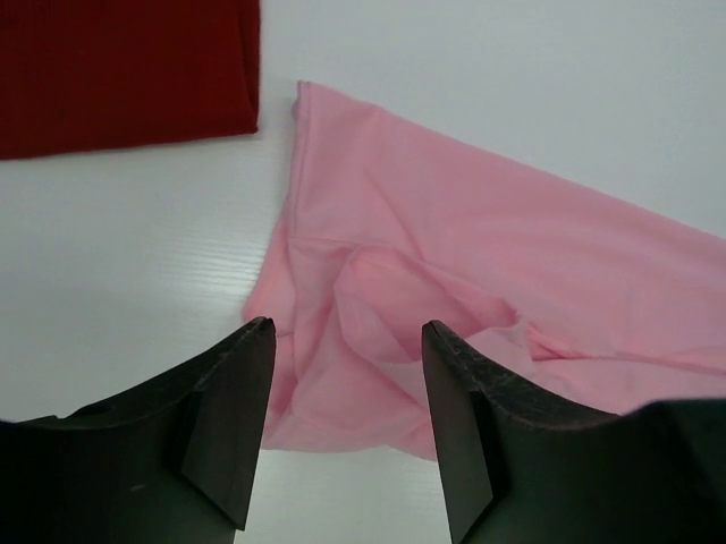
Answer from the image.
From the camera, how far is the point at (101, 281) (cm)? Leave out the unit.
30.8

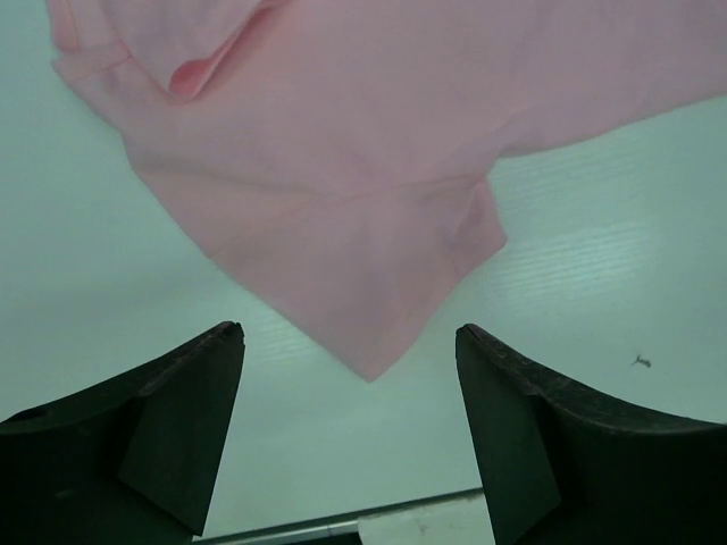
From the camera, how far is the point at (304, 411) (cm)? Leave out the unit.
31.0

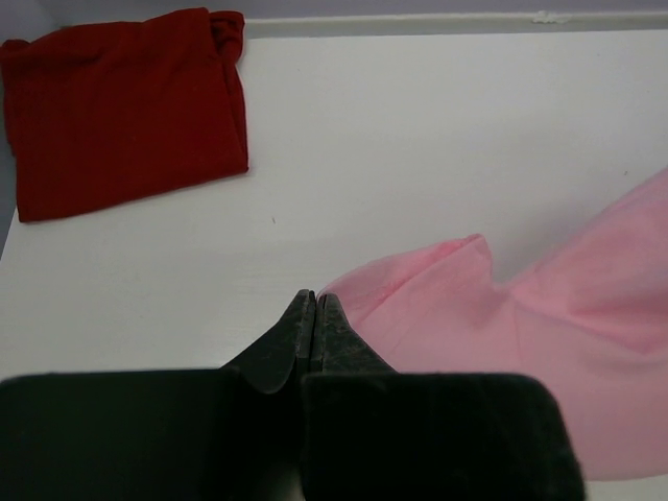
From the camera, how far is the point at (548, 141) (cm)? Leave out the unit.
43.1

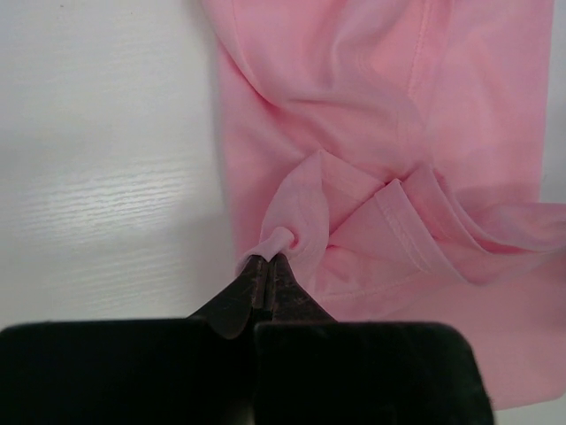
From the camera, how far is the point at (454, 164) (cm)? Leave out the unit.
23.1

